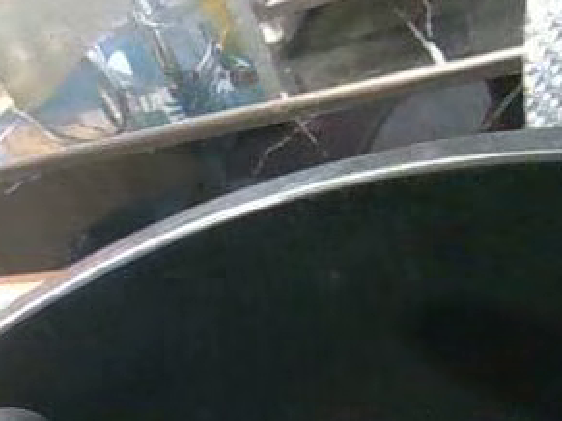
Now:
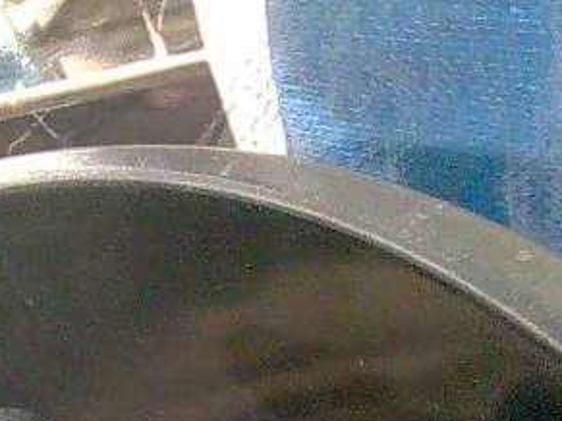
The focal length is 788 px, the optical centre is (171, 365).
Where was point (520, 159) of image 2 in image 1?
out of view
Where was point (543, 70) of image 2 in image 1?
out of view
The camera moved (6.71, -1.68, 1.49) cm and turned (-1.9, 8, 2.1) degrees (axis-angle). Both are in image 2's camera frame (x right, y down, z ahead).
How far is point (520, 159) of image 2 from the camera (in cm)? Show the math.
Match in image 1: out of view, so can't triangulate
Depth by eye ≈ 20.3 cm
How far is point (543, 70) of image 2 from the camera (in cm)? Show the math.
Match in image 1: out of view, so can't triangulate
Depth by eye ≈ 18.0 cm
